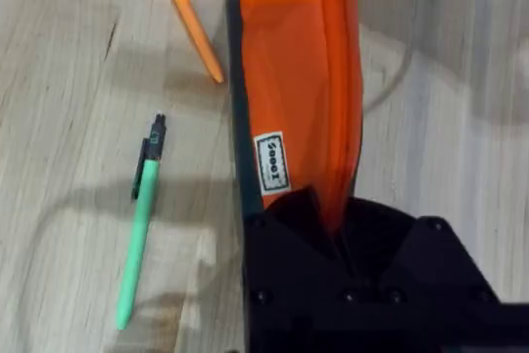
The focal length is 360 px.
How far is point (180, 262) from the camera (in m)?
0.247
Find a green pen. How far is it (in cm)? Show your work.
Location: (143, 192)
Edge pixels: (119, 329), (157, 114)
Apparent size = sqrt((157 - 119)**2 + (329 - 114)**2) = 218 px
Physical size ~ 14.7 cm
Distance from the camera = focal length * physical size / apparent size = 360 * 14.7 / 218 = 24.3 cm
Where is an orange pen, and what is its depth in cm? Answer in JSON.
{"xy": [186, 15], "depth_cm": 26.5}
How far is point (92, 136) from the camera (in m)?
0.252
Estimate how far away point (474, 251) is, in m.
0.271
